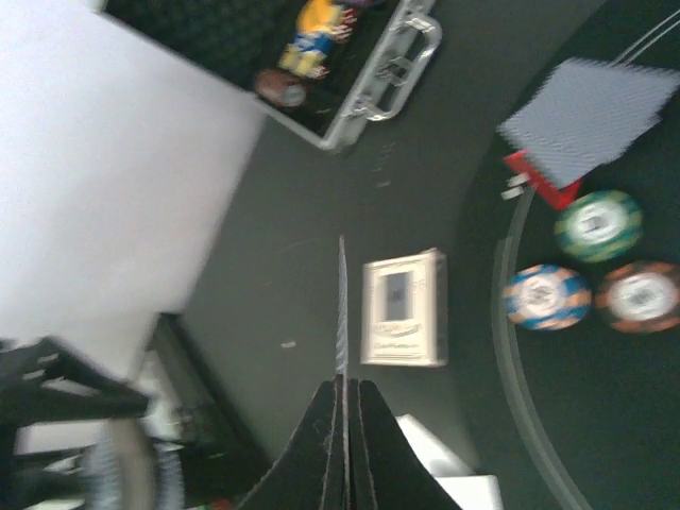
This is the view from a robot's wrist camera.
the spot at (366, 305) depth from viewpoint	40 cm
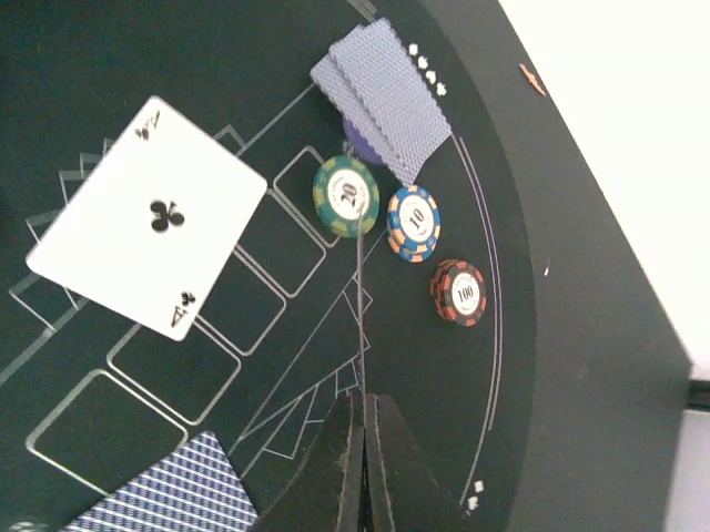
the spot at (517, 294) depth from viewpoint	33 cm
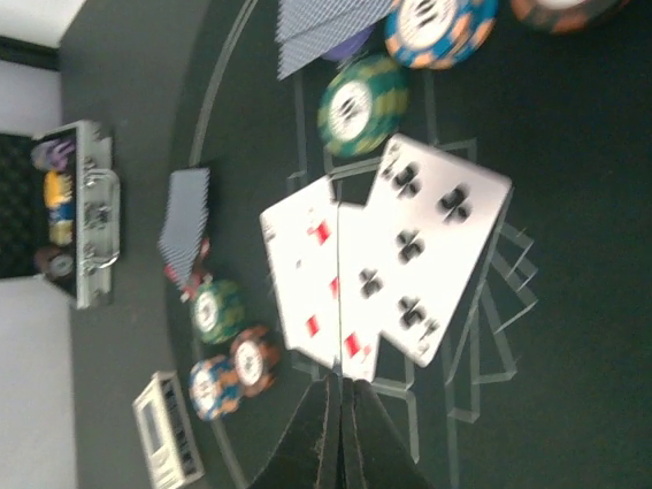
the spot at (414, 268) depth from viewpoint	20 cm
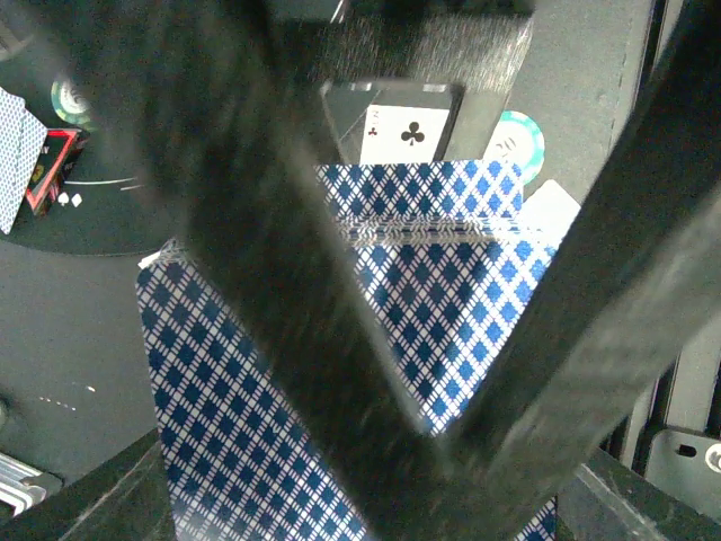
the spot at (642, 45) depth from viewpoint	25 cm
